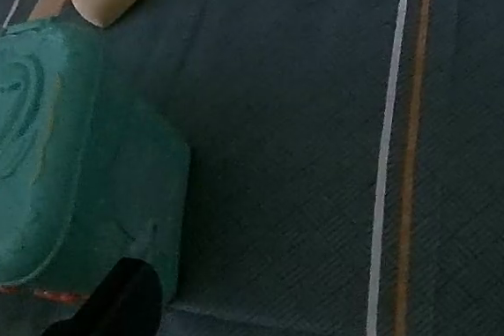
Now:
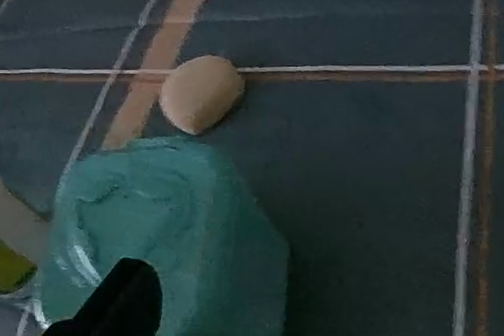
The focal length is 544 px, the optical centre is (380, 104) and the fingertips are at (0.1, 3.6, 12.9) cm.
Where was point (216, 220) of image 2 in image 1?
[65, 111]
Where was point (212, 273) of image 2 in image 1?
[55, 174]
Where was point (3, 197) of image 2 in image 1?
out of view
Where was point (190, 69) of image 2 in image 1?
out of view
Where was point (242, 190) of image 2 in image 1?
[112, 77]
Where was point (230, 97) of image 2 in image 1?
out of view
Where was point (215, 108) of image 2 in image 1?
out of view
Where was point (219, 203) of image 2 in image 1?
[70, 89]
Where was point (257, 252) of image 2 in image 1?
[144, 154]
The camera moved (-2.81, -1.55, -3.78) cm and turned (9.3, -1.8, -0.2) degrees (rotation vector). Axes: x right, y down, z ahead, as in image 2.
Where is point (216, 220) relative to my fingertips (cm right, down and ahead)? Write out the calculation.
Same point in image 1: (65, 111)
Lens distortion: too large to triangulate
Depth ≈ 16.9 cm
Right of the camera ≈ -5.4 cm
Down from the camera ≈ 3.8 cm
From the fingertips = (right, down, depth) - fingertips = (-5.4, 3.8, 16.9) - (0.1, 3.6, 12.9) = (-5.5, 0.2, 4.0) cm
Is that point where the fingertips would close? no
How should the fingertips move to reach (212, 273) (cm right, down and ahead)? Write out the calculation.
Same point in image 1: (55, 174)
Lens distortion: too large to triangulate
Depth ≈ 15.9 cm
Right of the camera ≈ -5.3 cm
Down from the camera ≈ 5.3 cm
From the fingertips = (right, down, depth) - fingertips = (-5.3, 5.3, 15.9) - (0.1, 3.6, 12.9) = (-5.4, 1.7, 3.0) cm
Is that point where the fingertips would close? no
